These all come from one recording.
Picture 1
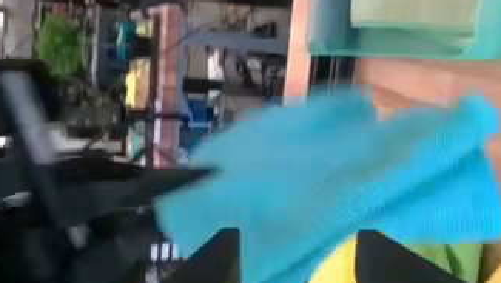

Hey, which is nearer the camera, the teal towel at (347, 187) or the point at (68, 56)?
The teal towel at (347, 187)
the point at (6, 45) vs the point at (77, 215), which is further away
The point at (6, 45)
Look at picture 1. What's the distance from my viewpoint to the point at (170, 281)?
Roughly 7.7 cm
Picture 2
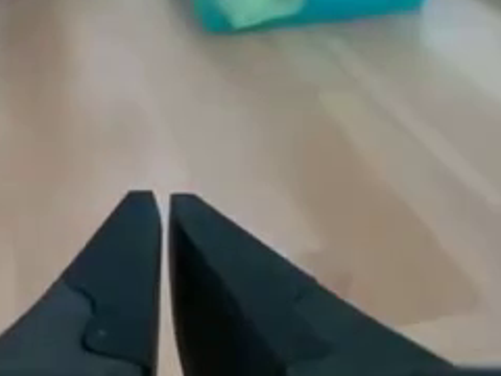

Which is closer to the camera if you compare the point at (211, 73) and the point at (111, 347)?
The point at (111, 347)
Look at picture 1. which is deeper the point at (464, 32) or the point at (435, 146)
The point at (464, 32)
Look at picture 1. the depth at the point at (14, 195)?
Roughly 25.8 cm
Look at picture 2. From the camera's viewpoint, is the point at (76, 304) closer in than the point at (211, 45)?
Yes
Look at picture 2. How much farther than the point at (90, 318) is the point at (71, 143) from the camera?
Roughly 30.9 cm
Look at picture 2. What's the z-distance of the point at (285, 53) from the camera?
Roughly 47.1 cm
